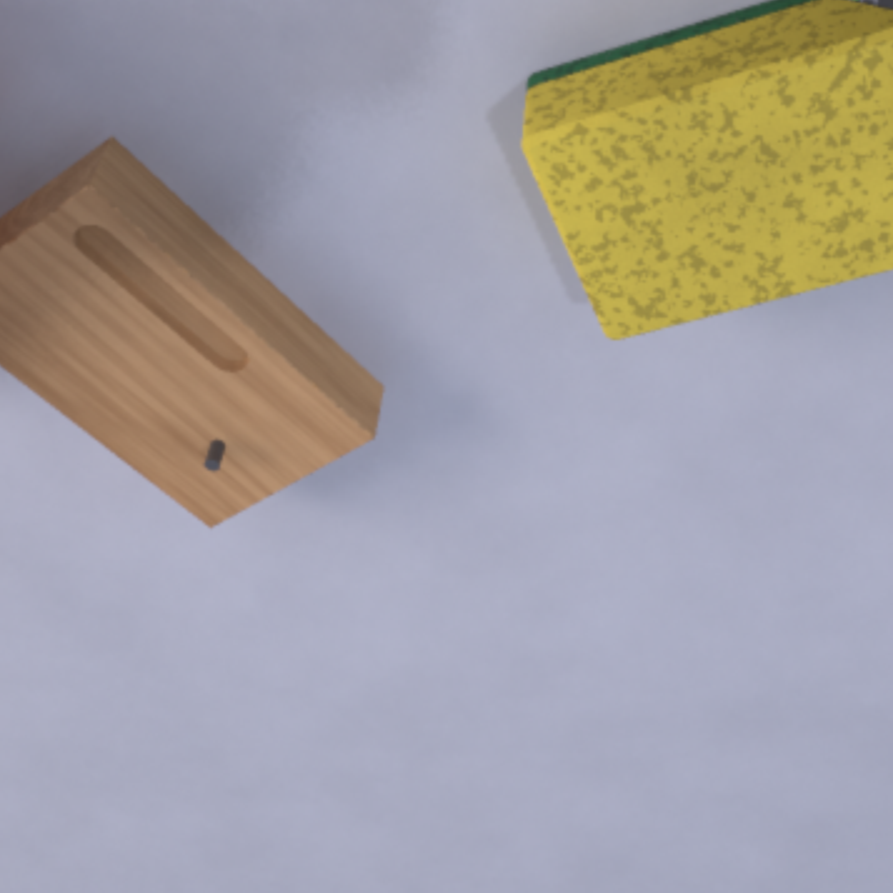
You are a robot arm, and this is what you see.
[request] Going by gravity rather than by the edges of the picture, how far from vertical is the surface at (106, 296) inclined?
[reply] roughly 89 deg
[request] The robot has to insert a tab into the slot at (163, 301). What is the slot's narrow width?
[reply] roughly 1.1 centimeters
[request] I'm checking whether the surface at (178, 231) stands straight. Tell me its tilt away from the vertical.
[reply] roughly 0 deg
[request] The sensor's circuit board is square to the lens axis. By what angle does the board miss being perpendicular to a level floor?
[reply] roughly 45 deg
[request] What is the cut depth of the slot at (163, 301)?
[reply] roughly 0.5 centimeters
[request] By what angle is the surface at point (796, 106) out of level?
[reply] roughly 0 deg
